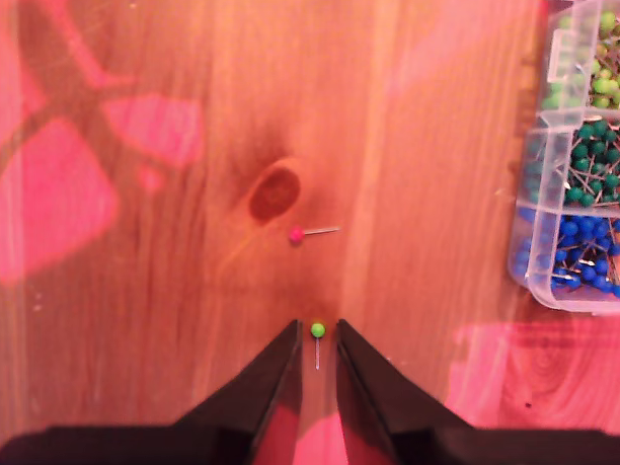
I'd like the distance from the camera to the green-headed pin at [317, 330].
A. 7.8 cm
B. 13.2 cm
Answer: B
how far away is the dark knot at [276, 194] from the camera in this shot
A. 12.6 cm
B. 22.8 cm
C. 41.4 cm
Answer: A
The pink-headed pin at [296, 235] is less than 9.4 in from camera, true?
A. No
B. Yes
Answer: B
